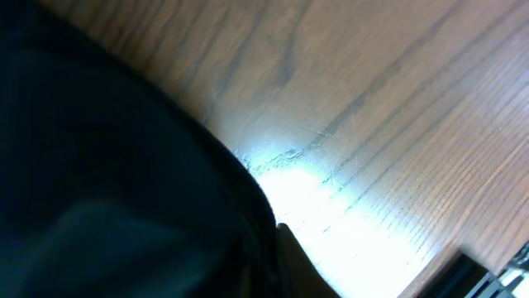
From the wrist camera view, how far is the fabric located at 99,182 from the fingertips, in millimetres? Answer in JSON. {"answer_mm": 81}
